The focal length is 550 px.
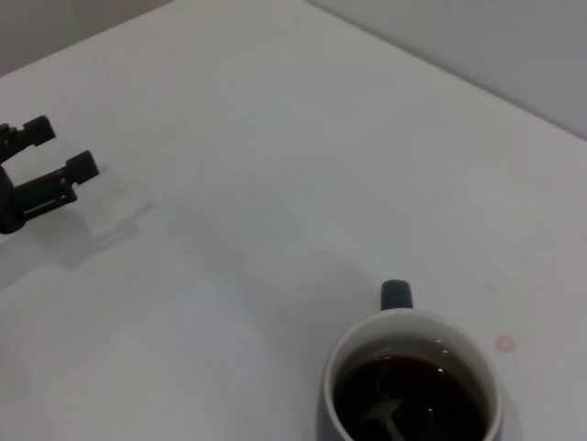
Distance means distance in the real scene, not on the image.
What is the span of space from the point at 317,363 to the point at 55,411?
164mm

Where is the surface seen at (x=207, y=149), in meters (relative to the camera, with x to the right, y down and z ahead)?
(-0.082, -0.064, 0.493)

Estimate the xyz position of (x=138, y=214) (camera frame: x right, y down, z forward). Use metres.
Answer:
(-0.129, -0.006, 0.446)

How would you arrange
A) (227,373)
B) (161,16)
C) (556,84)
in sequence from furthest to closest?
(161,16) > (556,84) > (227,373)

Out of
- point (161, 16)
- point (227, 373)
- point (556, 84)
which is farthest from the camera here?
point (161, 16)

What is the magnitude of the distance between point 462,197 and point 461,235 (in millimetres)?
38

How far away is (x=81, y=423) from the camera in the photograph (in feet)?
1.116

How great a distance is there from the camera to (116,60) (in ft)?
1.971

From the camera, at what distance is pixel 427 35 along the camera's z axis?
54.2 cm

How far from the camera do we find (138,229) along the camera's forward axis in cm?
43.6

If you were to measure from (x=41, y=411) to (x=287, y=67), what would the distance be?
38.2 centimetres

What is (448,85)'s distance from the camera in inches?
20.79

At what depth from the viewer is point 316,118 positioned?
0.509m

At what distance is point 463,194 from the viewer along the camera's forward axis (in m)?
0.435

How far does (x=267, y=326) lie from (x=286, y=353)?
0.024m

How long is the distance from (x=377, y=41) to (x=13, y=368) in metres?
0.449

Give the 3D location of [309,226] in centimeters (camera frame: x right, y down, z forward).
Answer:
(0.8, 0.4, 42.5)

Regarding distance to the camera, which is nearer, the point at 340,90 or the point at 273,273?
the point at 273,273

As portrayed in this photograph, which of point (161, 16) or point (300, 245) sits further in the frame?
point (161, 16)

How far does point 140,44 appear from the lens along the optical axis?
2.031 ft

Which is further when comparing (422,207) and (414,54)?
(414,54)

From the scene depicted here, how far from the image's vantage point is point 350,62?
564 millimetres

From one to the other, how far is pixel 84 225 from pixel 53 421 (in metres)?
0.157
